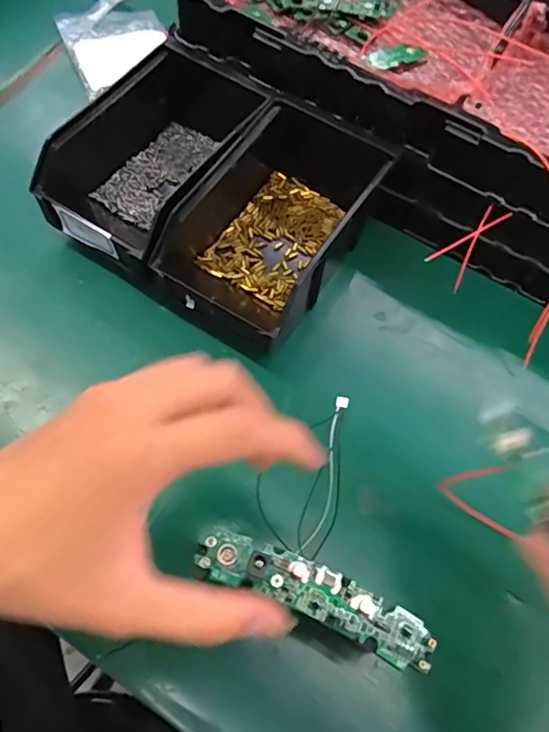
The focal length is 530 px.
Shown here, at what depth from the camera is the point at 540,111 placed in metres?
0.42

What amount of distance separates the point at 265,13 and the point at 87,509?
429 millimetres

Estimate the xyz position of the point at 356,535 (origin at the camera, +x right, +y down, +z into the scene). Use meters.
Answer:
(0.054, 0.113, 0.354)

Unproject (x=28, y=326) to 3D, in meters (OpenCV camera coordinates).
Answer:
(-0.179, -0.028, 0.388)

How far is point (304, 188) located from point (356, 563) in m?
0.30

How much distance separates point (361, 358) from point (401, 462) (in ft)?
0.26

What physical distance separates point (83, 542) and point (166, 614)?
0.04m

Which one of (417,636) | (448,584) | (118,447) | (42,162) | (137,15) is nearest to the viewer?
(118,447)

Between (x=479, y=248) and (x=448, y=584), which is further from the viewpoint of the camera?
(x=479, y=248)

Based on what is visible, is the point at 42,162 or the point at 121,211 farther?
the point at 121,211

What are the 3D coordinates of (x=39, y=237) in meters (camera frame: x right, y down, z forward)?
(-0.189, -0.104, 0.428)

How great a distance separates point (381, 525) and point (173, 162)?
33.9cm

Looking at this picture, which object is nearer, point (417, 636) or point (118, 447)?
point (118, 447)

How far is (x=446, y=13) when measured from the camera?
448 millimetres

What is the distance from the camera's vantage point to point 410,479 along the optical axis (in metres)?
0.36

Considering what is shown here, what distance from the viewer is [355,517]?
0.36 metres

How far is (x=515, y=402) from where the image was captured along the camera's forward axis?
1.270 feet

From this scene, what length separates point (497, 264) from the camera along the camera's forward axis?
0.43 m

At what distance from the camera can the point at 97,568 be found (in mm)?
195

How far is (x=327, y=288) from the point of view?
42.0 centimetres

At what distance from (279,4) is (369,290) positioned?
0.821 feet

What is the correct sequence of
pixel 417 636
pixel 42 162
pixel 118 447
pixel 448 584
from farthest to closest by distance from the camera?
pixel 42 162
pixel 448 584
pixel 417 636
pixel 118 447

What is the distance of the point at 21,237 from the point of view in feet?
1.40
